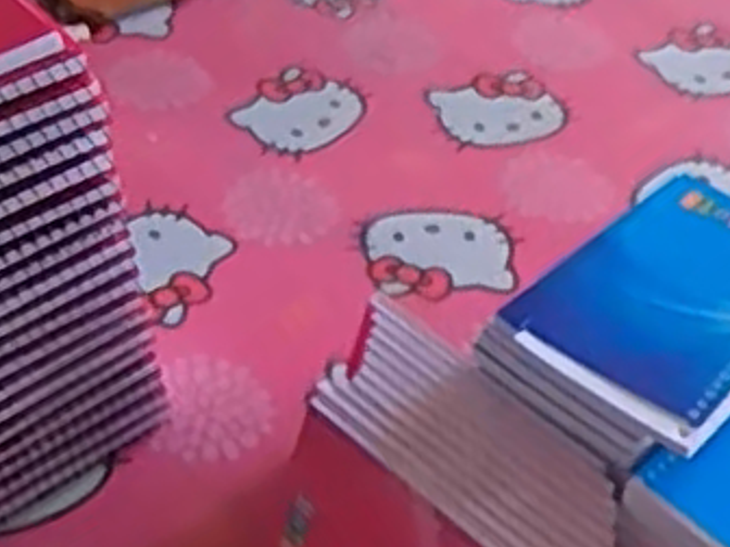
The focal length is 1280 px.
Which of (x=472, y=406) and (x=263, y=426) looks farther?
(x=263, y=426)

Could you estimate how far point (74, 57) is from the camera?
457mm

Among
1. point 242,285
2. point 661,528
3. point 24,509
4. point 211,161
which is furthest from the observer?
point 211,161

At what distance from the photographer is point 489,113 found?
31.25 inches

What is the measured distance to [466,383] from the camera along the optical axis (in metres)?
0.53

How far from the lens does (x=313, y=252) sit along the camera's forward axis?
69.7 centimetres

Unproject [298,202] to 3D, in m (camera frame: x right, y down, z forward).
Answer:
(-0.038, -0.040, 0.724)

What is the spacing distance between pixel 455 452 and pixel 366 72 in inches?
14.91

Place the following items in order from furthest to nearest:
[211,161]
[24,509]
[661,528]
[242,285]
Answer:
[211,161]
[242,285]
[24,509]
[661,528]

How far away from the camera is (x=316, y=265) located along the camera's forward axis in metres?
0.69

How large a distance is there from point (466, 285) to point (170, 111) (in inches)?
8.81

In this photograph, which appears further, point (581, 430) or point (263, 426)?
point (263, 426)

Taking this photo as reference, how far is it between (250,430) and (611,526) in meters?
0.19

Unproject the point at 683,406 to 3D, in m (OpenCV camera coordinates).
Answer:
(0.120, 0.050, 0.484)

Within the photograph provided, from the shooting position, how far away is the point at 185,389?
0.62 metres

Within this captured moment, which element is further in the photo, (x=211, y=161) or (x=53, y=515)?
(x=211, y=161)

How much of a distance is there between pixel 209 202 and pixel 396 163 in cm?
11.3

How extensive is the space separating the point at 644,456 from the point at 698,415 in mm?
30

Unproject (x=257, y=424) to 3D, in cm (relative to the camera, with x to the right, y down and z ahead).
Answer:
(-5.1, 7.1, 60.5)

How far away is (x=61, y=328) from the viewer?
52.3 cm

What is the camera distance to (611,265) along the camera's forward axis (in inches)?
20.86

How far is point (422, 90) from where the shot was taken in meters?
0.81

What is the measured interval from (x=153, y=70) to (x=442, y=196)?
215 mm
